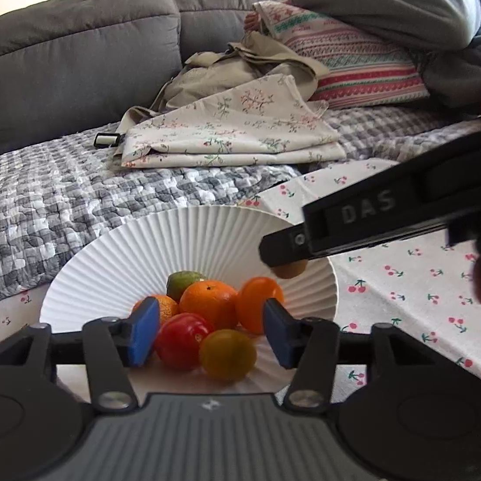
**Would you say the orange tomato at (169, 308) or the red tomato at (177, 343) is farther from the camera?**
the orange tomato

